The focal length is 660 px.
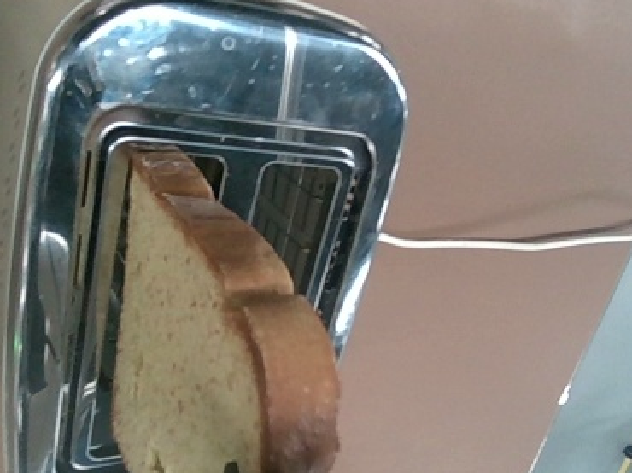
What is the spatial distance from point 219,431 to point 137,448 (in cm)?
8.6

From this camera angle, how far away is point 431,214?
0.57 meters

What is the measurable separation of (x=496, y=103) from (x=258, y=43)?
36.2 cm

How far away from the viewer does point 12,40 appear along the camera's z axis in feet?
0.88

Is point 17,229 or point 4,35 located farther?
point 4,35

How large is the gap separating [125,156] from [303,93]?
2.75 inches

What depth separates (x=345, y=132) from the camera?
0.27 metres

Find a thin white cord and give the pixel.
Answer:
[520,245]

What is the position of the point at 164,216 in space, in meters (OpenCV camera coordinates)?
(-0.045, -0.006, 0.196)

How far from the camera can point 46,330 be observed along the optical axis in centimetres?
24.5

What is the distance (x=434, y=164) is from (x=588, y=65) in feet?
0.57

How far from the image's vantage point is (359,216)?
0.29m

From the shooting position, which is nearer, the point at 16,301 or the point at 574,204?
the point at 16,301

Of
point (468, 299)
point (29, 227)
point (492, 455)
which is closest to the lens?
point (29, 227)

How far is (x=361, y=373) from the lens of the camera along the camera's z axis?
2.025ft

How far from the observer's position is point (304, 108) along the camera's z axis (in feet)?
0.84

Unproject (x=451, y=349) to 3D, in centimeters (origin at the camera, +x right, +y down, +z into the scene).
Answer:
(13.8, 11.5, 66.8)

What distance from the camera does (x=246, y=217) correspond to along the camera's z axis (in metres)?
0.27
